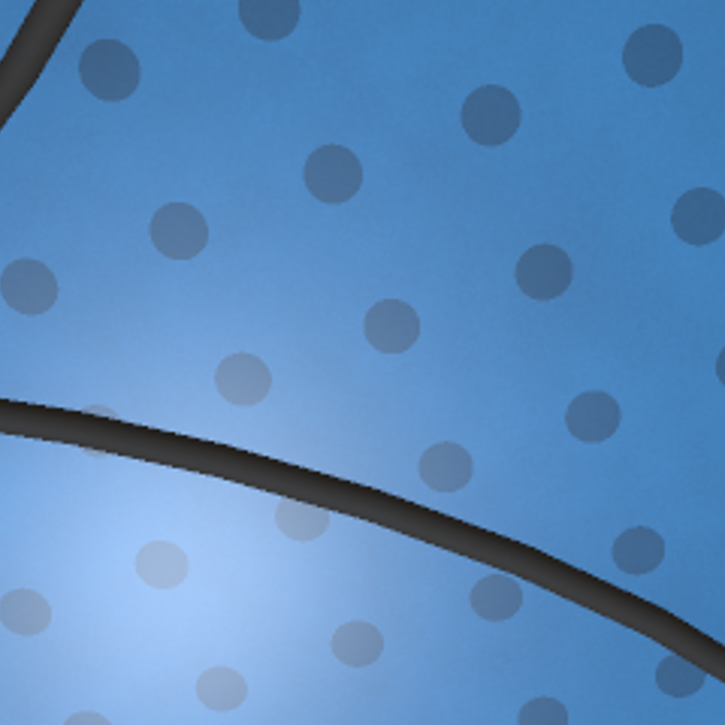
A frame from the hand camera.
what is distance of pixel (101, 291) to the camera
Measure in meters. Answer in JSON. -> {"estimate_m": 0.219}
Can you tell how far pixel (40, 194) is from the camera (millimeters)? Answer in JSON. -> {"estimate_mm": 215}
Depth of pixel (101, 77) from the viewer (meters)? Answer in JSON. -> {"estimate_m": 0.210}
